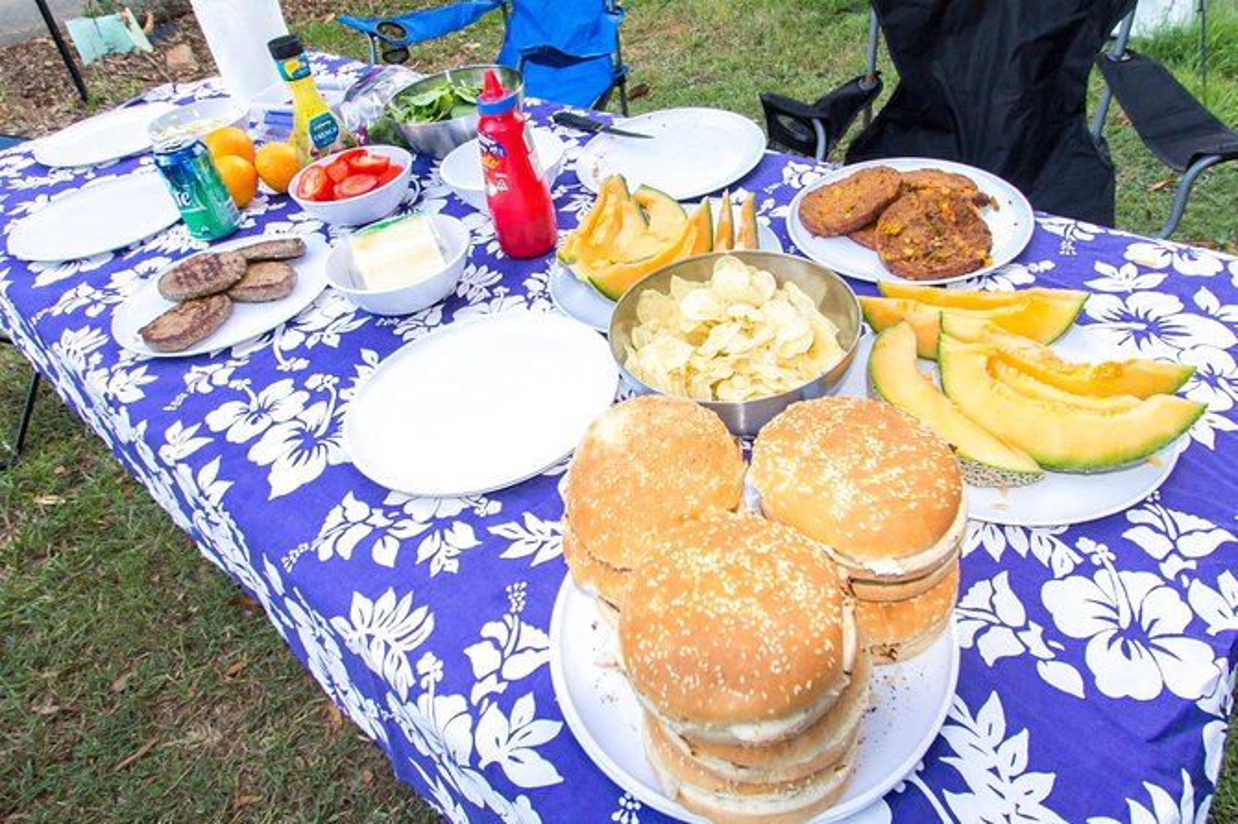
Which would the camera see as farther away: the round white plate seen at [1052, 486] or the stainless steel bowl seen at [782, 272]? -> The stainless steel bowl
In the real world, how wide is the sesame seed hamburger bun seen at [736, 630], in centimetres? Roughly is fine. -> 11 centimetres
Would the white platter of melon seen at [1028, 401] make it through a 12 centimetres-wide passage? Return a boolean. -> False
Next: the sesame seed hamburger bun seen at [736, 630] or the pile of potato chips seen at [730, 337], which is closer to the camera? -> The sesame seed hamburger bun
For a two-finger grasp, how wide is the melon slice seen at [1059, 418], in centimetres? Roughly is fine. -> 5 centimetres
